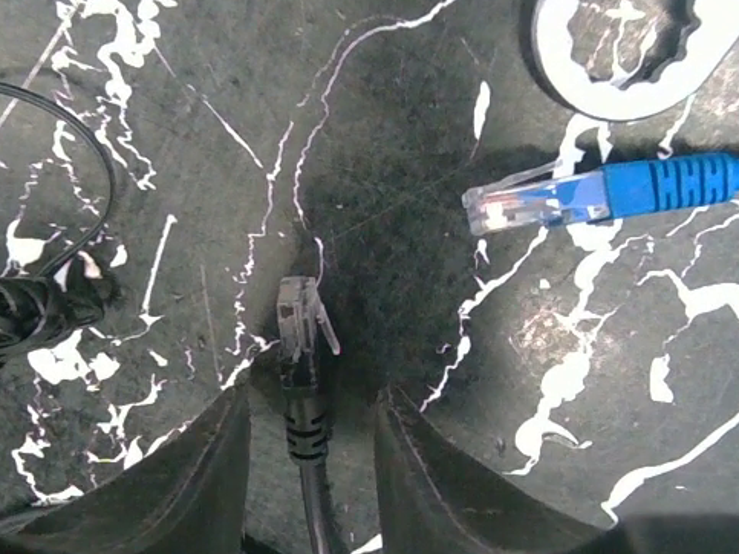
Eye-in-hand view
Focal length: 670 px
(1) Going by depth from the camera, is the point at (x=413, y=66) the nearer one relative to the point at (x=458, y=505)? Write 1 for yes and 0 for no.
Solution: 0
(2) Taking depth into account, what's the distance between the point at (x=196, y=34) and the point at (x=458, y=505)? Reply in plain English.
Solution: approx 101 millimeters
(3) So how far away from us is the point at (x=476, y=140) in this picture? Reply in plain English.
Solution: The camera is 131 millimeters from the point at (x=476, y=140).
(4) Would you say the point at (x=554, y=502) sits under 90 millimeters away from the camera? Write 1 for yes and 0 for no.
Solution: 0
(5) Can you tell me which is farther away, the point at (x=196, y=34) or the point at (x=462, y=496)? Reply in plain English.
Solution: The point at (x=196, y=34) is further.
